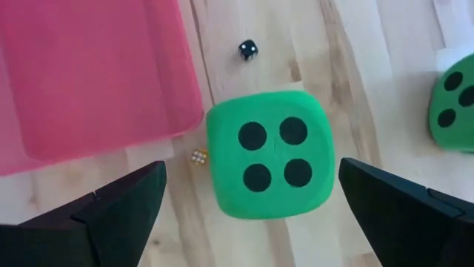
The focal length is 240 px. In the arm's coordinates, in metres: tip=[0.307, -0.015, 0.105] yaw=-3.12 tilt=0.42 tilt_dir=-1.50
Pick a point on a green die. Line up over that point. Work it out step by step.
Green die: at (267, 154)
Going straight down, the gripper lands at: (254, 167)
Error right in the image ~ 0.008 m
Error up in the image ~ 0.007 m
Image right, in the arm's axes = (cos(yaw), sin(yaw)) = (cos(-3.12), sin(-3.12)) = (-1.000, -0.022)
Image up, in the arm's axes = (-sin(yaw), cos(yaw)) = (0.022, -1.000)
Move = error right * image right + error up * image up = 0.008 * (-1.000, -0.022) + 0.007 * (0.022, -1.000) = (-0.008, -0.007) m
Goal = tip + move = (0.307, -0.015) + (-0.008, -0.007) = (0.299, -0.022) m
Distance to move = sqrt((-0.008)**2 + (-0.007)**2) = 0.011 m
Already lined up (within 0.02 m)? 0.011 < 0.02, so yes
